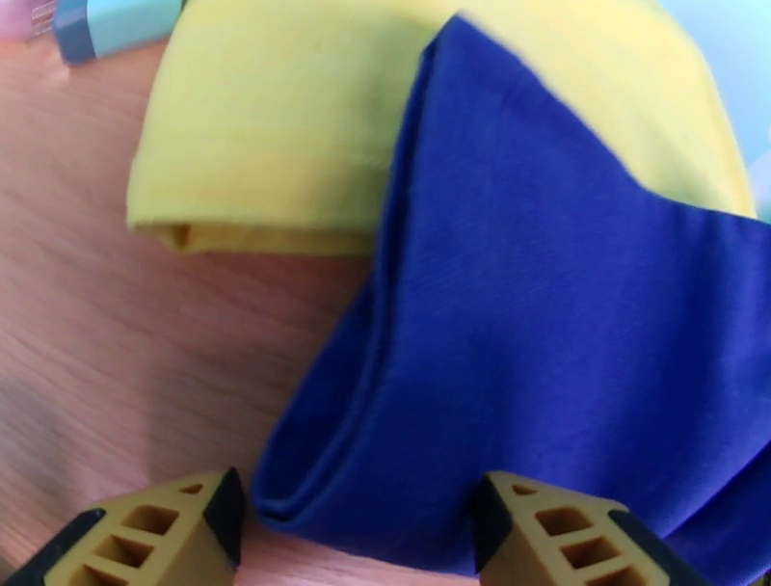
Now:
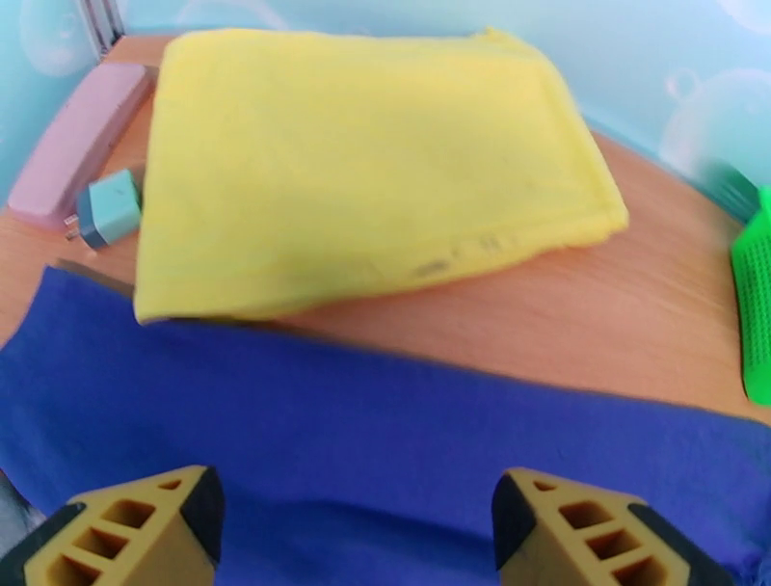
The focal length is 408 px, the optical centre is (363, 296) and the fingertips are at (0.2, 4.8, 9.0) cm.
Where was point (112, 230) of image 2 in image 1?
[114, 31]
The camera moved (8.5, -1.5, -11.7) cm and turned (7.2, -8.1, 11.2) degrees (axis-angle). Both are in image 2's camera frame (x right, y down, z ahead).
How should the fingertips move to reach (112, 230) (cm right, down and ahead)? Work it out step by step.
In image 1: (114, 31)
Lens distortion: too large to triangulate
Depth by eye ≈ 22.8 cm
Right of the camera ≈ -16.7 cm
Down from the camera ≈ -4.4 cm
Offset = (right, down, depth) - fingertips = (-16.7, -4.4, 22.8) - (0.2, 4.8, 9.0) = (-16.9, -9.2, 13.8) cm
Is that point where the fingertips would close? no
